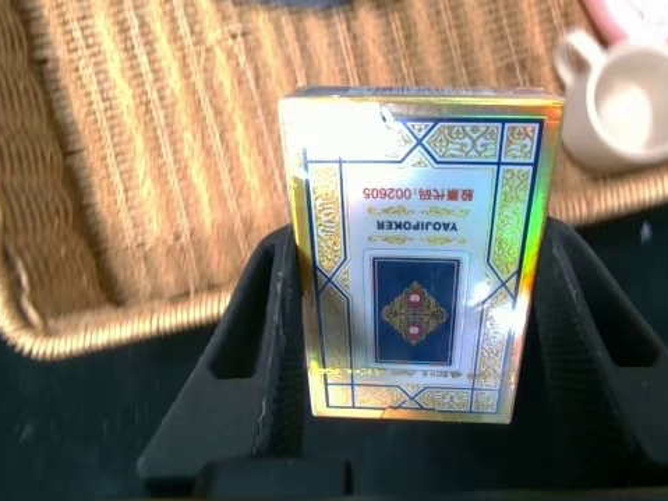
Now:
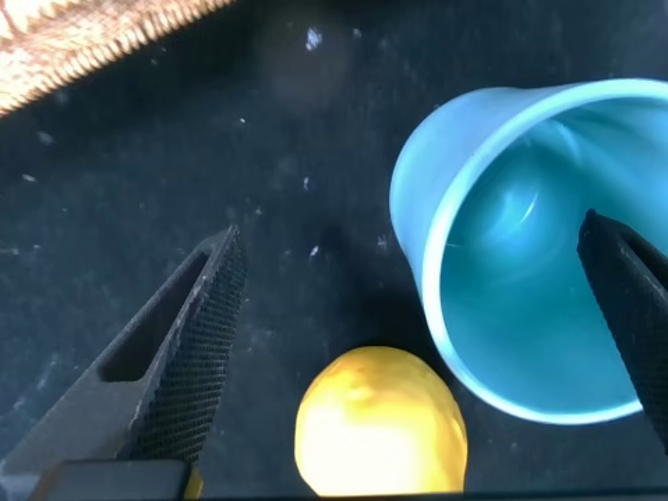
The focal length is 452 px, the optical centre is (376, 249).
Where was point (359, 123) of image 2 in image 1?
[661, 286]
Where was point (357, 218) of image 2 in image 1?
hidden
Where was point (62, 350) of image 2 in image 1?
hidden
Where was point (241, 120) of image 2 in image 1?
hidden
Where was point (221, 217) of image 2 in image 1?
hidden
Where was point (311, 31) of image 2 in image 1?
[642, 226]
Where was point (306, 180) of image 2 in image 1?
hidden
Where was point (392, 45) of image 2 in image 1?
out of view
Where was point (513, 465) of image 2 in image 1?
out of view
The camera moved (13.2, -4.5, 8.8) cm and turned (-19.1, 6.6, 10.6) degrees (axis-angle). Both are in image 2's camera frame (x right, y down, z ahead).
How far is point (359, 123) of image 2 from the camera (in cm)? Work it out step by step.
In image 1: (661, 286)
Lens distortion: small
With the camera's turn undone = (661, 286) rotated by (19.1, -6.6, -10.6) degrees = (592, 87)
Parallax in x = 592 - 359 = 233 px
Pixels from centre = 592 - 376 = 216 px
Depth = (focal length * move right - pixels from centre * move ahead) / parallax = (452 * 13.2 - 216 * 8.8) / 233 = (5966.4 - 1900.8) / 233 = 4065.6 / 233 = 17.4 cm
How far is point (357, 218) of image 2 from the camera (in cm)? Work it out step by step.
In image 1: hidden, so can't triangulate
Depth by eye: about 18.4 cm
